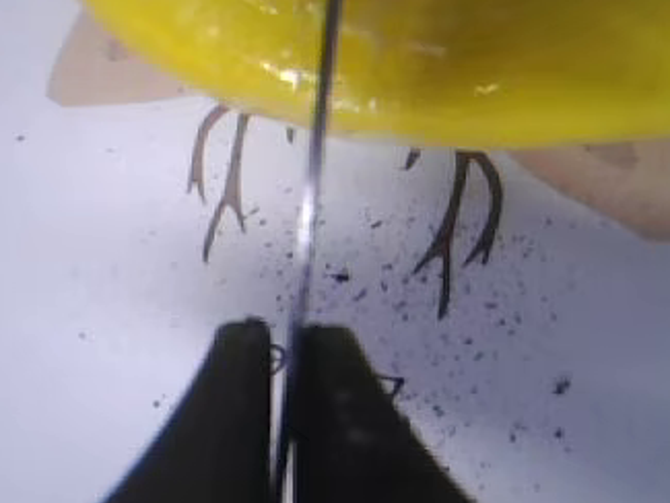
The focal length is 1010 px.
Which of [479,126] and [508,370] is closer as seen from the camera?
[479,126]

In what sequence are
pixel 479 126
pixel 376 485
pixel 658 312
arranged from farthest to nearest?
pixel 658 312 > pixel 479 126 > pixel 376 485

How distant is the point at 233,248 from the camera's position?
0.751ft

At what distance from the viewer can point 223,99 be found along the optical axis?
0.200m

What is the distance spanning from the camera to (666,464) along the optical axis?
0.745ft

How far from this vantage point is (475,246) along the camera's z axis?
0.224 meters

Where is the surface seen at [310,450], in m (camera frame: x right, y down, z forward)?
(-0.002, 0.019, 0.098)

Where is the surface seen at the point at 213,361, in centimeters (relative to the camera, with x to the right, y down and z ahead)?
(-1.3, 1.1, 10.7)

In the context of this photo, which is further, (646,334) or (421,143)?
(646,334)

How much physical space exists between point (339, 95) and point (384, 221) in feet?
0.142

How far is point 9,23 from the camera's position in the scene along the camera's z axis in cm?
22.7

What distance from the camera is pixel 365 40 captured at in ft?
0.616

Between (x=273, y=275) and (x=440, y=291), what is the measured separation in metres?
0.037

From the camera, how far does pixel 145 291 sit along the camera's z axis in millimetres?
232

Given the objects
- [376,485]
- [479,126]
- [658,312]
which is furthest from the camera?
[658,312]

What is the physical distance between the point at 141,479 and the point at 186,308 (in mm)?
147

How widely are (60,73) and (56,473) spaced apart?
0.092 meters

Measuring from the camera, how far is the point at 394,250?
226mm

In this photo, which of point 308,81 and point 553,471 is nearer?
point 308,81

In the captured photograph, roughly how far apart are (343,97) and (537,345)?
7.4 centimetres

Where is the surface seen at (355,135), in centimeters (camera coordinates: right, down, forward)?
(0.4, -2.2, 19.5)

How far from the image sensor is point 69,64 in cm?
22.7

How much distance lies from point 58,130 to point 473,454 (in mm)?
117
